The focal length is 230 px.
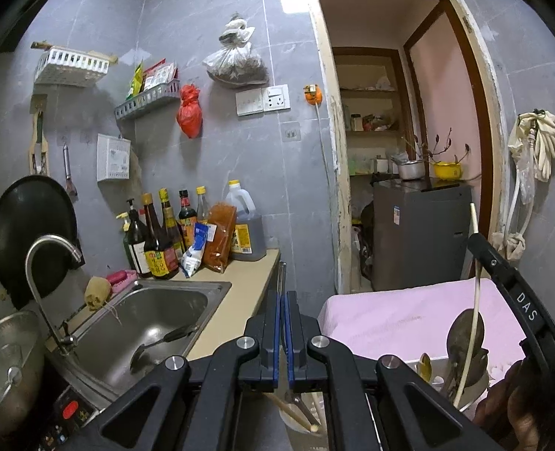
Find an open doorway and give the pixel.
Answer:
(402, 158)

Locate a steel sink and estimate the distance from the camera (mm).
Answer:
[150,314], 590 mm

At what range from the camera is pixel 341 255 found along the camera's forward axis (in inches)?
30.27

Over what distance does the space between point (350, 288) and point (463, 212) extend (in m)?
0.869

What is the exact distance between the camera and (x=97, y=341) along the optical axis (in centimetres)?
39.8

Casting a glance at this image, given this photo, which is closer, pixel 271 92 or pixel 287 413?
pixel 287 413

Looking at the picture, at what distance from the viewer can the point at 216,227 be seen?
66.7 cm

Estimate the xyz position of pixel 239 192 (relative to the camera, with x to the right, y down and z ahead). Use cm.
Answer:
(-11.6, -10.1, 68.6)

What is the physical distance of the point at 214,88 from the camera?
0.667 meters

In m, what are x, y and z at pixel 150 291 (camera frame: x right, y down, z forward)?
(-0.387, 0.197, 0.598)

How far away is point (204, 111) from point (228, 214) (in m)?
0.382

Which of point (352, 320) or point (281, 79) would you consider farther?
point (281, 79)

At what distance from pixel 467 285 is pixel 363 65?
2102 mm

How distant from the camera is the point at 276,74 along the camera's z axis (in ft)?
2.056

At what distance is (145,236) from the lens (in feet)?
2.066

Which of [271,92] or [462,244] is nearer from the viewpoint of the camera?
[271,92]

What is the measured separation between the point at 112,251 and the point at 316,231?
71.6cm

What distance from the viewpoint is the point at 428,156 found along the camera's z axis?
150.5 cm

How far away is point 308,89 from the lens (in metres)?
0.607
